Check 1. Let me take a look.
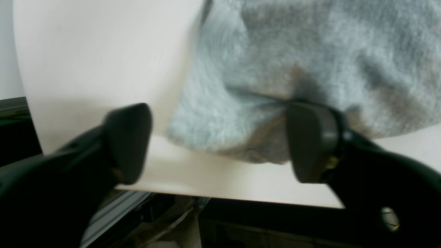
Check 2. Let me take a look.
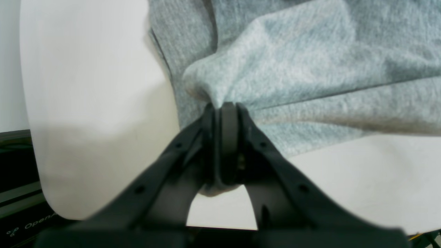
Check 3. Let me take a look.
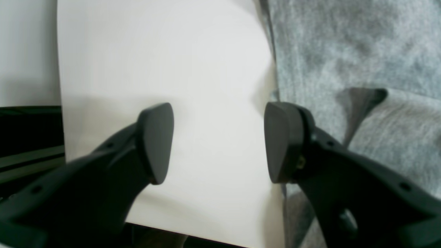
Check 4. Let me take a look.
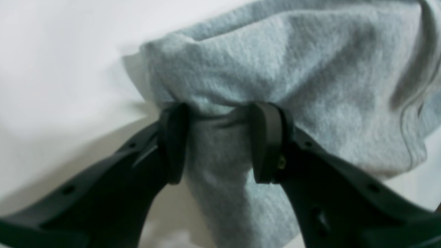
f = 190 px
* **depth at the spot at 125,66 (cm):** 11.4
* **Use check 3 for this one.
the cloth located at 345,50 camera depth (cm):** 15.3
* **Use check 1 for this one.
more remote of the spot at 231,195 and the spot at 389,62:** spot at 231,195
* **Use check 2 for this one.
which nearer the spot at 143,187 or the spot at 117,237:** spot at 117,237
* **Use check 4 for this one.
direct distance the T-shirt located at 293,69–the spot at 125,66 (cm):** 10.4
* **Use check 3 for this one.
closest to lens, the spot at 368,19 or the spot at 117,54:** spot at 368,19
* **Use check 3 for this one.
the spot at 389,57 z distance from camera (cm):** 14.8
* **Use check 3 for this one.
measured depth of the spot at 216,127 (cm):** 18.5
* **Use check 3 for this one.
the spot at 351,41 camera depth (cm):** 15.2
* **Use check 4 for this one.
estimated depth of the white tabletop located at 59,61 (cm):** 10.7
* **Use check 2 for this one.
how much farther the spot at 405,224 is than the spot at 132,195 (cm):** 9.8
